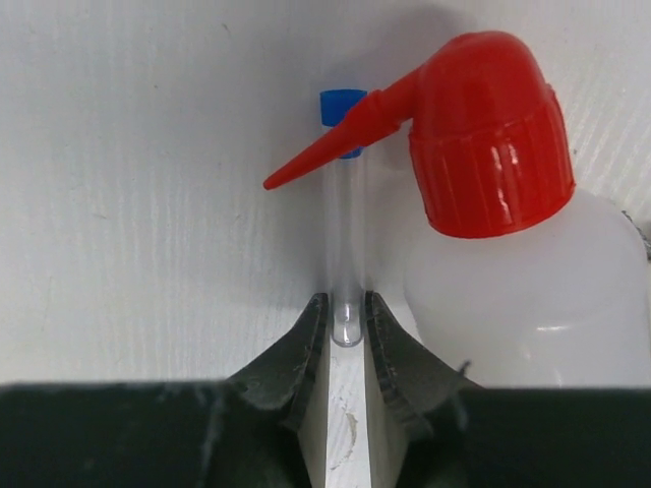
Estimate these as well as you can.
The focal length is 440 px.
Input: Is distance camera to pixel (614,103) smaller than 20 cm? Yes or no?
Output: Yes.
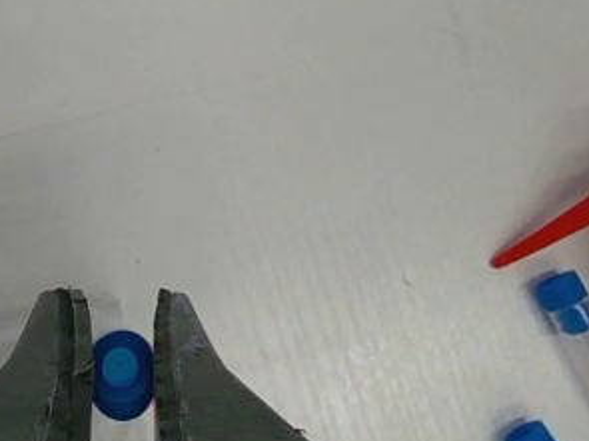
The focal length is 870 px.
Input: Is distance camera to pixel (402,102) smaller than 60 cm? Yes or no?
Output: Yes.
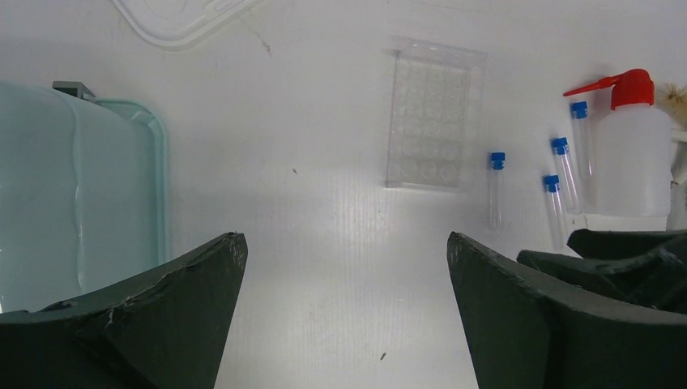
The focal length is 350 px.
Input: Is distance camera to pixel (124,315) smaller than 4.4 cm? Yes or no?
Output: No.
